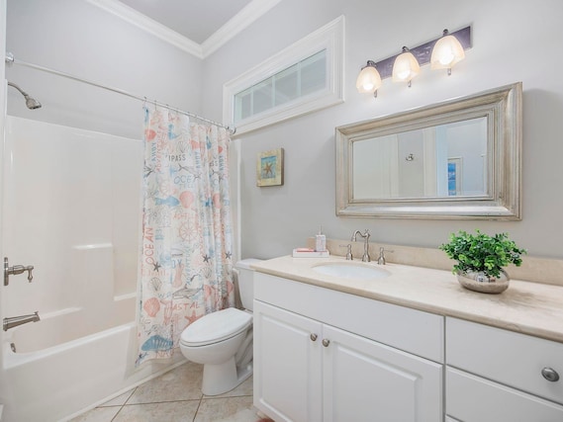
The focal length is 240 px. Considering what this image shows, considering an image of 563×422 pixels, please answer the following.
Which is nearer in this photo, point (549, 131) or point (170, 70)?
point (549, 131)

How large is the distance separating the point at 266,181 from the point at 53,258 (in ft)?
5.49

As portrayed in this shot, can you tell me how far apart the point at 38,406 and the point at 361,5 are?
2833mm

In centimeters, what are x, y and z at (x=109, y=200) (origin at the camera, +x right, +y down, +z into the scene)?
(-144, -9, 209)

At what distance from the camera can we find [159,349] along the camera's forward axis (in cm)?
161

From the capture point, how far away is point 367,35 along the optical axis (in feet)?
4.66

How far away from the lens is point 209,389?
5.01 feet

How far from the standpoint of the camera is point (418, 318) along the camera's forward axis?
780 millimetres

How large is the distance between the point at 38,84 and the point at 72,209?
0.92m

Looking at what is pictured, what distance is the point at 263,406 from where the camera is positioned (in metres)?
1.25

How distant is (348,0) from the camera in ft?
4.92

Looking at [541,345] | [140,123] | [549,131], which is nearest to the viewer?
[541,345]

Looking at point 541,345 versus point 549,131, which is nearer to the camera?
point 541,345

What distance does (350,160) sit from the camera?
4.89ft

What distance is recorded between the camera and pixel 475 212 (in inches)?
41.3

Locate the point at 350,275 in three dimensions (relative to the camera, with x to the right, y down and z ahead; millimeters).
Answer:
(395, 364, 1340)

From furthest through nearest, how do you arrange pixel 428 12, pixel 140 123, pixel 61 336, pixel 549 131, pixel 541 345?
pixel 140 123
pixel 61 336
pixel 428 12
pixel 549 131
pixel 541 345

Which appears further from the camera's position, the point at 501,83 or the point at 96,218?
the point at 96,218

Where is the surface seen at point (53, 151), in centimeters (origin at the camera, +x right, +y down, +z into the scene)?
(-166, -44, 185)

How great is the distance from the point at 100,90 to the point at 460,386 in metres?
2.92

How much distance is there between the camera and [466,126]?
3.58ft

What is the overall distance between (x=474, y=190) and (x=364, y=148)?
1.98 feet

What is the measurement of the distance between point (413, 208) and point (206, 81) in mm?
2471
